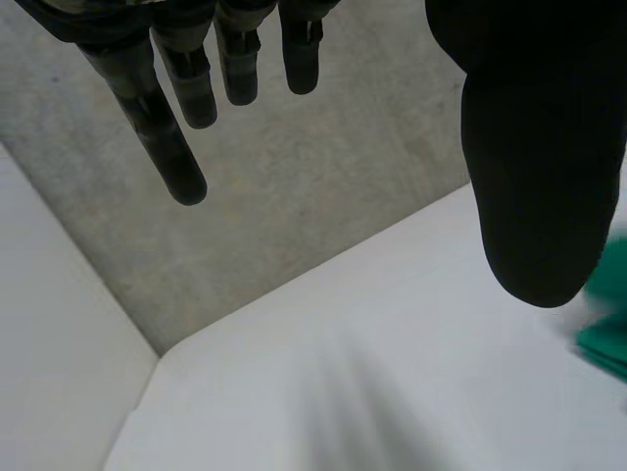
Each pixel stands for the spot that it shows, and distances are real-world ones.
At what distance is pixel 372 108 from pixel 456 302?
39.5cm

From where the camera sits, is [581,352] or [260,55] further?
[260,55]

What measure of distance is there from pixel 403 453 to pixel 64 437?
1.236 ft

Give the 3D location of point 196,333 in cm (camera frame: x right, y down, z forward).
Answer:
(-21.9, 17.5, 71.3)

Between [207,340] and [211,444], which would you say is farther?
[207,340]

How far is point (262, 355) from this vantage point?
1.661 feet

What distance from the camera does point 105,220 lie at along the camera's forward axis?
0.646 meters

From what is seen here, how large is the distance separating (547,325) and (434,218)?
347 millimetres

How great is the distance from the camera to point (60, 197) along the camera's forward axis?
62.8cm

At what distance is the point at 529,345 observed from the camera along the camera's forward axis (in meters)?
0.302

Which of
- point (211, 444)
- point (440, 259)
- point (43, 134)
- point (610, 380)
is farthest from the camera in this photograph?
point (43, 134)

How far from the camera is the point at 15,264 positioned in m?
0.493

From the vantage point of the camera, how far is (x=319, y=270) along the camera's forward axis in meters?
0.692

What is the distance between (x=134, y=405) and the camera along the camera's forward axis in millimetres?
556

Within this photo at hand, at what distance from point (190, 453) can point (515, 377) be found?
0.320 meters

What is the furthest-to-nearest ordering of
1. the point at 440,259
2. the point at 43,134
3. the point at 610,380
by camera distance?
the point at 43,134, the point at 440,259, the point at 610,380

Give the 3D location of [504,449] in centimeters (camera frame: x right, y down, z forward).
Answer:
(11.9, 13.2, 23.9)

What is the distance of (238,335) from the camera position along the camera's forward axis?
608 mm

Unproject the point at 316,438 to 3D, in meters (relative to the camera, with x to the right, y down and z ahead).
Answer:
(0.002, 0.170, 0.327)

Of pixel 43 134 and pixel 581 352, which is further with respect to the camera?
pixel 43 134

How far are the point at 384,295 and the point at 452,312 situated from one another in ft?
0.365

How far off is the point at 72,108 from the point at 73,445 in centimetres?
48.2

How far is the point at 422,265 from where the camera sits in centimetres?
51.0
